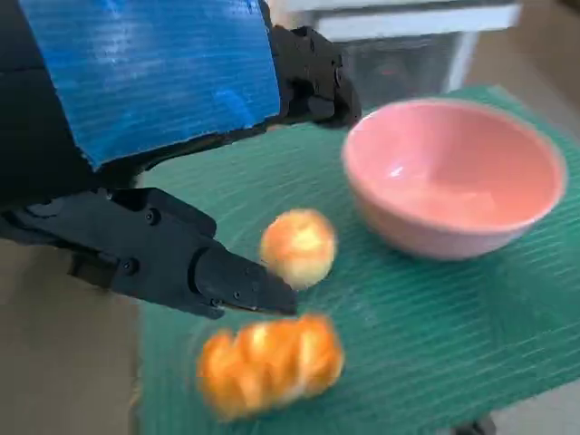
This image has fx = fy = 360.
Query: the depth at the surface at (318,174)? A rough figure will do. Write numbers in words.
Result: Forty-nine centimetres
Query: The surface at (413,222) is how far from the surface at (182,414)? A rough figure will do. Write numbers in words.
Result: Twenty-five centimetres
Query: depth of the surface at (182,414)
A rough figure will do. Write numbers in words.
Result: Twenty-nine centimetres
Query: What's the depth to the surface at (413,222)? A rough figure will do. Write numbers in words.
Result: Thirty centimetres
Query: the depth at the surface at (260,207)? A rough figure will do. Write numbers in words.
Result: Forty-five centimetres
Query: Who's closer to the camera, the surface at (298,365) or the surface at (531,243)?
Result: The surface at (298,365)
